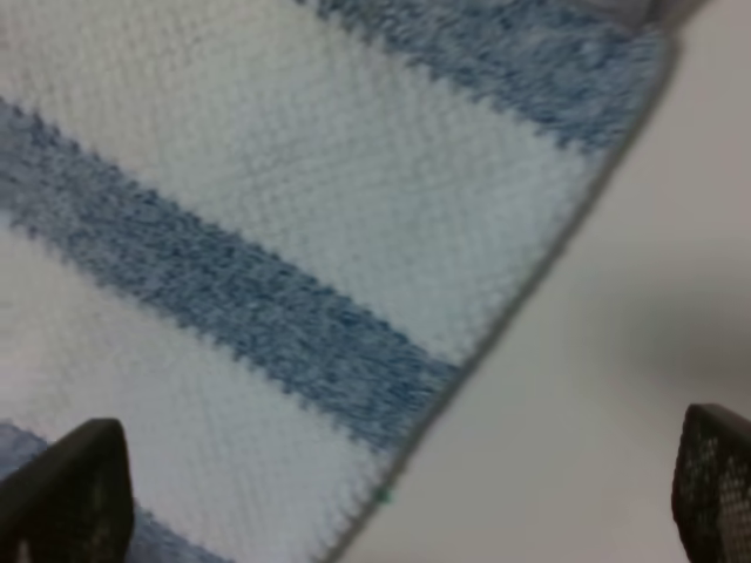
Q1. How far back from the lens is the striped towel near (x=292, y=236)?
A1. Approximately 27.7 cm

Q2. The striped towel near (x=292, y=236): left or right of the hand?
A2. Left

